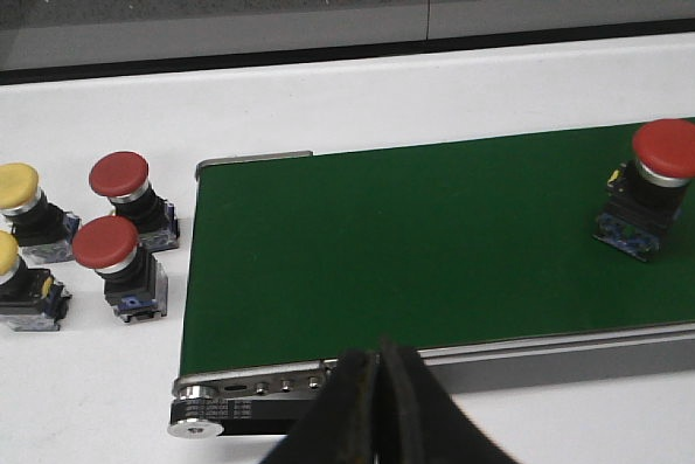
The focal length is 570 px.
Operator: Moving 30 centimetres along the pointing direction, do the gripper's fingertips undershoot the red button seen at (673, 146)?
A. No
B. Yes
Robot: A. No
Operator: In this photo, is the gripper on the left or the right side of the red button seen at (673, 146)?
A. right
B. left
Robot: B. left
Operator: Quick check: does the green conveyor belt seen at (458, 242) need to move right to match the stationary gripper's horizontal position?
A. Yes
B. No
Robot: B. No
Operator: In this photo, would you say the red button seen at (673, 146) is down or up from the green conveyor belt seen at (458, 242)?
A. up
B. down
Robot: A. up
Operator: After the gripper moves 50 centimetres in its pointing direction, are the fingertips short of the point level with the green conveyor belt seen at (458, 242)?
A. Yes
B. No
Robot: B. No
